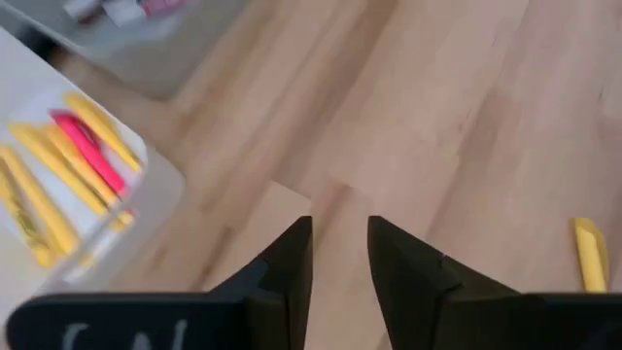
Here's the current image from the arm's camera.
In the image seen by the wrist camera, must the arm shift upward or downward to aim at the yellow marker located at [91, 115]?

up

Do I correct left or right to get aligned with the grey bin located at [152, 52]?

left

Advance the TCP 30 centimetres along its approach direction: would it remain short of the grey bin located at [152, 52]? Write 1 for yes and 0 for no.

0

how far ahead along the gripper direction is the yellow marker located at [91, 115]
I need it in centimetres.

17.2 centimetres

For the white bin located at [33, 86], what's the left/right correction for the gripper in centimetres?

26.2 centimetres to the left

Along the approach vector, what's the offset from the TCP to the white bin located at [33, 86] in centimetres?

19.3 centimetres

